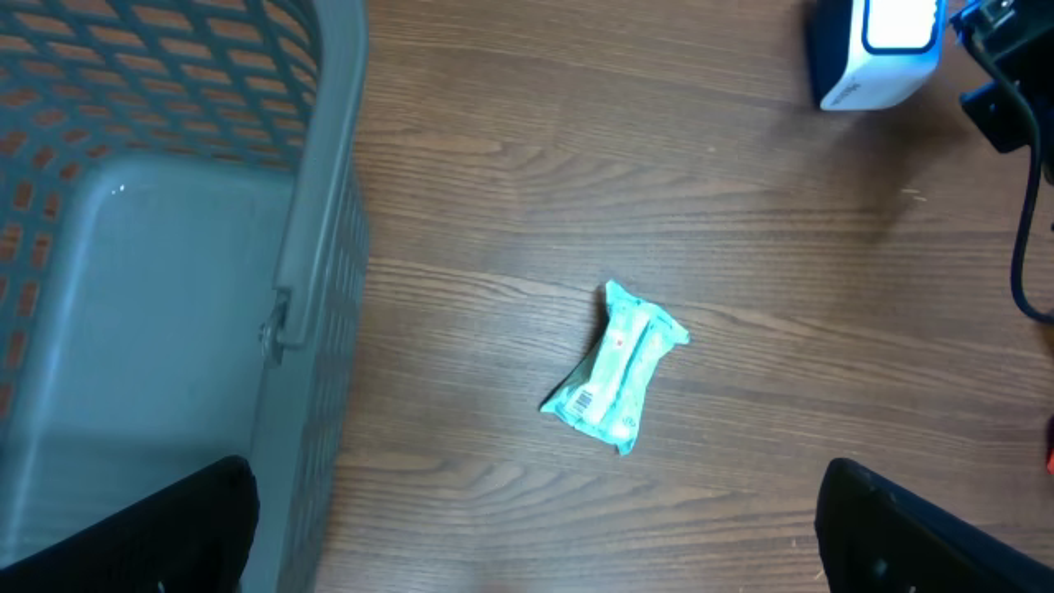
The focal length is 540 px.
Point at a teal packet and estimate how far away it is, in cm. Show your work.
Position in the image: (598, 397)
Edges: (584, 432), (652, 304)
Size in pixels = √((652 - 584)² + (432 - 304)²) = 145 px
True size ≈ 12.2 cm
Distance = focal length · true size / size in pixels = 540 · 12.2 / 145 = 45.4 cm
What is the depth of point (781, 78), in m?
0.529
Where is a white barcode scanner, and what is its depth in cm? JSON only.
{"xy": [873, 35], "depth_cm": 46.7}
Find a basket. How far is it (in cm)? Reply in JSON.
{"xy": [185, 219], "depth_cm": 44.9}
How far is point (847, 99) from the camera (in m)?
0.509
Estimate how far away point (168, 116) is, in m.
0.369
